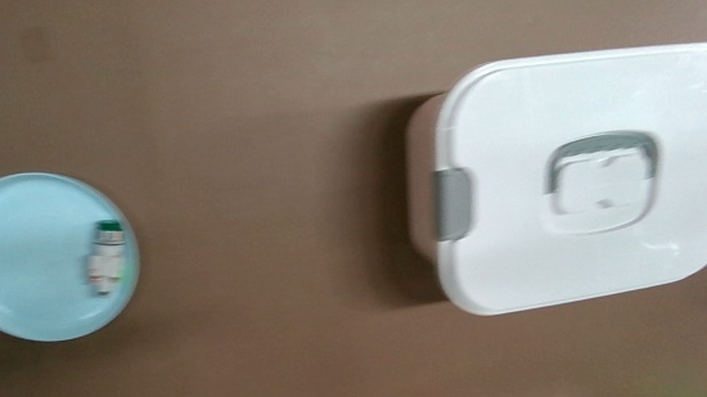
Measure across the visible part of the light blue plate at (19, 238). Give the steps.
Actual span ≈ 18.1 cm
Edges: (41, 174), (41, 339)
Apparent span = 339 - 174 = 165 px
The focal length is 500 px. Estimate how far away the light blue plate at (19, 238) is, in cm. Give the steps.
Depth = focal length · actual span / apparent span = 500 · 18.1 / 165 = 54.8 cm
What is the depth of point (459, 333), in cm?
66.6
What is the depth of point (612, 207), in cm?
49.5
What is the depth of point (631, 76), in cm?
46.0
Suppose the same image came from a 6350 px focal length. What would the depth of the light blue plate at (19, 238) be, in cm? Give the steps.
Depth = focal length · actual span / apparent span = 6350 · 18.1 / 165 = 696.6 cm
